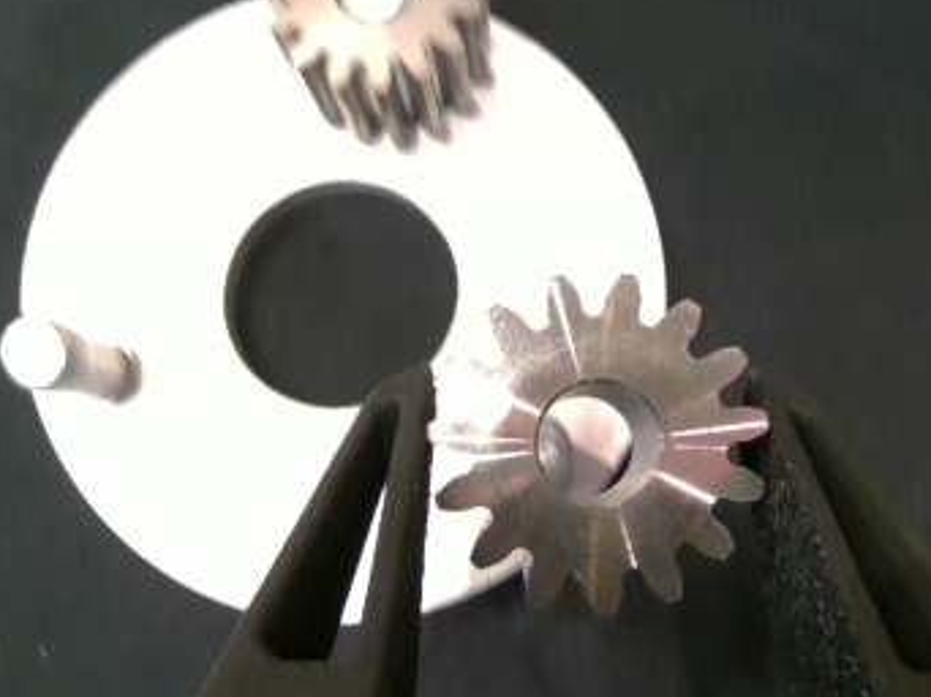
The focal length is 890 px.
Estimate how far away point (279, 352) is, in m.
0.19
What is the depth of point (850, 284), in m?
0.19
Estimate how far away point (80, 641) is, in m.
0.19
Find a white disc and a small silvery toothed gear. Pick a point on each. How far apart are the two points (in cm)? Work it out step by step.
White disc: pixel (200, 142), depth ≈ 18.8 cm
Small silvery toothed gear: pixel (377, 1), depth ≈ 16.4 cm
Gap in the image plane ≈ 4.6 cm
Depth gap = 18.8 − 16.4 = 2.4 cm
Distance = √(gap in the image plane² + depth gap²) = √(4.6² + 2.4²) = 5.2 cm
